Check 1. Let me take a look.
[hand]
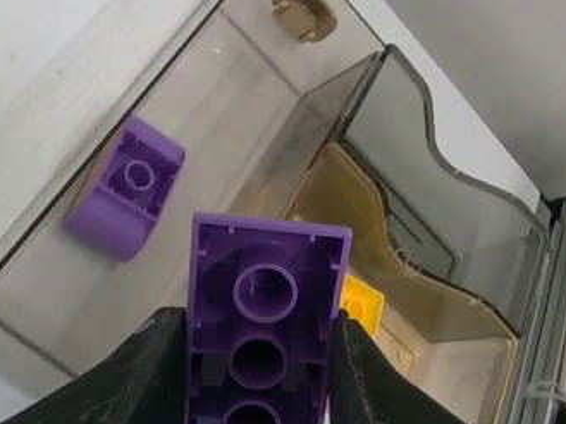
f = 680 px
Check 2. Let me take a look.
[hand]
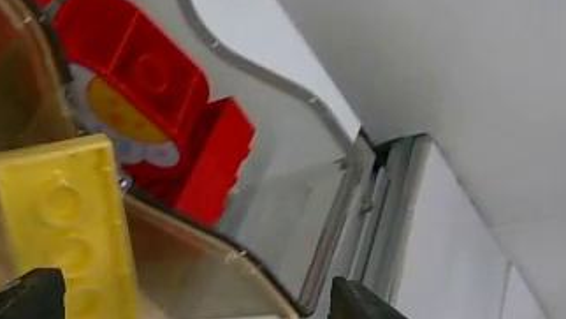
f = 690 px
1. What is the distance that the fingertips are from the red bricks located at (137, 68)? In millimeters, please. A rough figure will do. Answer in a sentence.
The red bricks located at (137, 68) are 99 mm away.
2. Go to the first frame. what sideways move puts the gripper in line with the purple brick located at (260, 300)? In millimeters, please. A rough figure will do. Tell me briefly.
For the purple brick located at (260, 300): 1 mm right.
